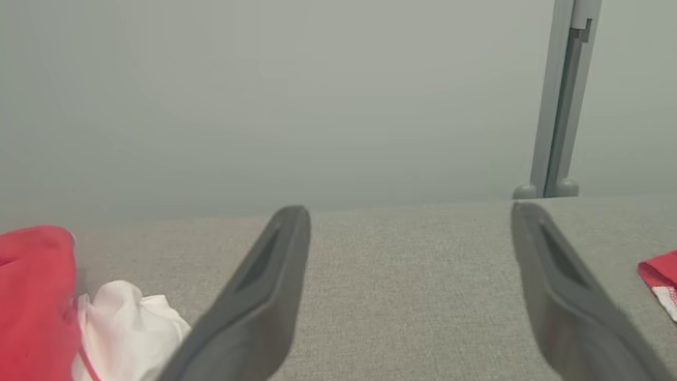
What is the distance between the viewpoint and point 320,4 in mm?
659

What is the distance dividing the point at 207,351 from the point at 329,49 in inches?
25.44

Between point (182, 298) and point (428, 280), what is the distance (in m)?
0.18

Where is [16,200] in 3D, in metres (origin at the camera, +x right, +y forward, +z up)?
(-0.445, 0.781, -0.012)

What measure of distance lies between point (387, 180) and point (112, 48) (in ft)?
1.34

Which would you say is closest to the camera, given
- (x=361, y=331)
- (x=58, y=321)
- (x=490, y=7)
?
(x=58, y=321)

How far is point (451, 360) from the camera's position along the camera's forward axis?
0.32 meters

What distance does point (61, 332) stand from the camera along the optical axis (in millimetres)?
304

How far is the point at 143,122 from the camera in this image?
0.73m

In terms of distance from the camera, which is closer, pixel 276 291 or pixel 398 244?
pixel 276 291

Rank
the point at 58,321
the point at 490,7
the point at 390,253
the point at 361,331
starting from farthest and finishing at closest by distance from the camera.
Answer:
the point at 490,7, the point at 390,253, the point at 361,331, the point at 58,321

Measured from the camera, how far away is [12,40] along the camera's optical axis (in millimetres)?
673

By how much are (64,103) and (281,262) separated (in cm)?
72.3

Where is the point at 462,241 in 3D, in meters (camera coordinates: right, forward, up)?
(0.107, 0.436, -0.045)

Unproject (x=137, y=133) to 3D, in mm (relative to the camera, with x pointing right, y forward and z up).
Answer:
(-269, 738, 79)

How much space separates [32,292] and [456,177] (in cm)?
58.8

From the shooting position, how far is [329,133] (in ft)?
2.45

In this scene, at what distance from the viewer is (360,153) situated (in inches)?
30.03

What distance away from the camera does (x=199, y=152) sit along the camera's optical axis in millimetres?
756

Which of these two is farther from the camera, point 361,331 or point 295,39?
point 295,39

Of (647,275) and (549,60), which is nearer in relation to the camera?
(647,275)

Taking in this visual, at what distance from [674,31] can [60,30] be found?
84.1 cm

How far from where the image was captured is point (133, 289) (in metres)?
0.36
